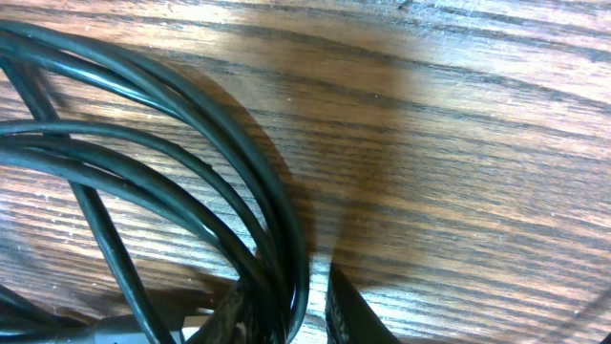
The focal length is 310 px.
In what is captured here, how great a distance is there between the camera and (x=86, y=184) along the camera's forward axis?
0.287ft

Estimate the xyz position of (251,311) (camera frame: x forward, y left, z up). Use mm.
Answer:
(68, 11, -31)

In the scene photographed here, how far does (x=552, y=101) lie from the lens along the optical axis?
0.073 metres

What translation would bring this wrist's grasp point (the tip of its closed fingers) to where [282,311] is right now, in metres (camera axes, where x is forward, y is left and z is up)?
(-0.002, 0.006, -0.007)

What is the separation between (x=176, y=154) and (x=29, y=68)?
0.155 ft

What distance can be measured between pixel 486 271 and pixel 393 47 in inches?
2.69

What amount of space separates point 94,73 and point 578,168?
0.127 m

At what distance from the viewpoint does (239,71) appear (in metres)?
0.080

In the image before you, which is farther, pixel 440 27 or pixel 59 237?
pixel 59 237

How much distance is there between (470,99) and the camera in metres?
0.075

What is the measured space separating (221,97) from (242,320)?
5.5cm

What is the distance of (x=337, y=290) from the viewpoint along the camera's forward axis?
0.079 meters

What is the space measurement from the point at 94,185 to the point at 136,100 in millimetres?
27

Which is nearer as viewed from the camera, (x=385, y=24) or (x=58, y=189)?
(x=385, y=24)

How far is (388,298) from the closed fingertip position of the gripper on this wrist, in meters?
0.027

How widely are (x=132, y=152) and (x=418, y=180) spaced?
0.268 feet

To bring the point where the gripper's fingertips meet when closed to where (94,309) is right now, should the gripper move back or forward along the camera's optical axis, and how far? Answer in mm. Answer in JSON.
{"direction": "forward", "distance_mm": 19}

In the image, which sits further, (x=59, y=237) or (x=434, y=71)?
(x=59, y=237)

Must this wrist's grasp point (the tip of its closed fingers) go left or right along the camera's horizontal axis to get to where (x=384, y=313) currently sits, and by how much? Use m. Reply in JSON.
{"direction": "right", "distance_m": 0.026}

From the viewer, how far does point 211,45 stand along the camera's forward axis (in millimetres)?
79

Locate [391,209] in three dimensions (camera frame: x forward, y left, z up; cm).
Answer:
(8.7, -2.5, -1.1)

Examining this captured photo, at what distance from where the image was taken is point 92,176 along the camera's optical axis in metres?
0.086

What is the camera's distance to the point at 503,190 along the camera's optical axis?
8.1cm

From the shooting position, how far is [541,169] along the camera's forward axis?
78 millimetres

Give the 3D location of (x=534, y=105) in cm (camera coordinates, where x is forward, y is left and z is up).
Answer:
(7.4, -5.6, 1.6)
